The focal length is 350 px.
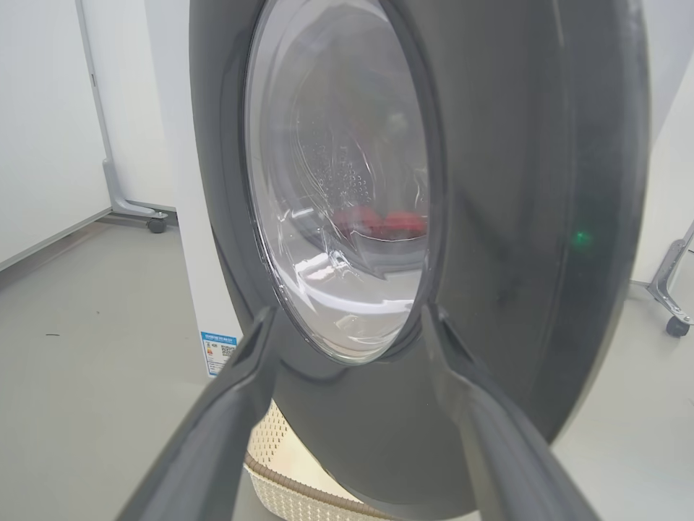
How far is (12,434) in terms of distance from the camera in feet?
1.787

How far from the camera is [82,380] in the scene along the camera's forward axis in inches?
25.93

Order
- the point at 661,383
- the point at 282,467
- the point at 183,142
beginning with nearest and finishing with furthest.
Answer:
the point at 183,142
the point at 282,467
the point at 661,383

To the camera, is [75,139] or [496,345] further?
[75,139]

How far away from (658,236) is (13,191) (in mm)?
1743

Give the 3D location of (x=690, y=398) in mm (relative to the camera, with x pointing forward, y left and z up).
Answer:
(757, -782, -313)

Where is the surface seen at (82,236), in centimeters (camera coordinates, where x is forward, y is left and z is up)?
(116.9, 88.4, 7.9)

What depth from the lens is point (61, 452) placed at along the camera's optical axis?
20.89 inches

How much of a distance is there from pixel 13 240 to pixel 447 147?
116.6cm

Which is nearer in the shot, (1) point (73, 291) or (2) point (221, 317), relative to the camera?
(2) point (221, 317)

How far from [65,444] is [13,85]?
2.685ft

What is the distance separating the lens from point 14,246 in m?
0.891

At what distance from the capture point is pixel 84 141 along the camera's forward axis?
104.4 cm

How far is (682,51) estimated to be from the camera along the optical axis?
34.7 cm

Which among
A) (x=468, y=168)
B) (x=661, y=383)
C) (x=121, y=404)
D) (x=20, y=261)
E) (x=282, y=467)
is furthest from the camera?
(x=20, y=261)

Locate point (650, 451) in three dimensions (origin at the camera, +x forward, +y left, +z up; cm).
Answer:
(62.7, -57.6, -36.0)

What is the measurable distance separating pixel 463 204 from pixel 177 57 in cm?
43.1

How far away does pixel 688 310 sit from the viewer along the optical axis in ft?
3.628

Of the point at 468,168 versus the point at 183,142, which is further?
the point at 183,142

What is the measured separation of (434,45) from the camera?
0.125 meters

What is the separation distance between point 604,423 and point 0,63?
150.0 cm

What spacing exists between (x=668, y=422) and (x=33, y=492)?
1.140 metres

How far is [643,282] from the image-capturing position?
1074mm
